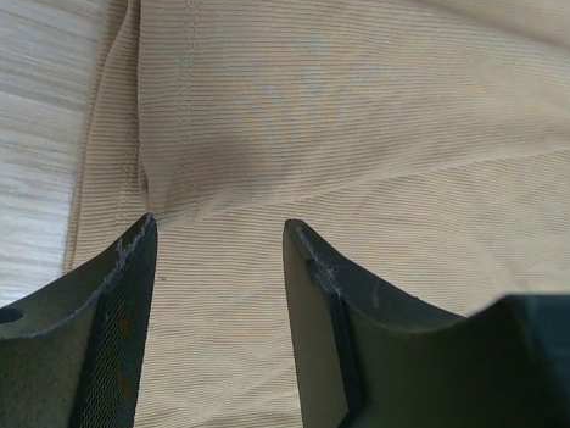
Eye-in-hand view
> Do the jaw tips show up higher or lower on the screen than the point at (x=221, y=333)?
higher
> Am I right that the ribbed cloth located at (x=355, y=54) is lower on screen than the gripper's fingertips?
no
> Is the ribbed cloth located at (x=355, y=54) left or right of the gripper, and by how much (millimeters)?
right 49
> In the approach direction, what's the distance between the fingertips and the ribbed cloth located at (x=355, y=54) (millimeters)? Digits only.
63
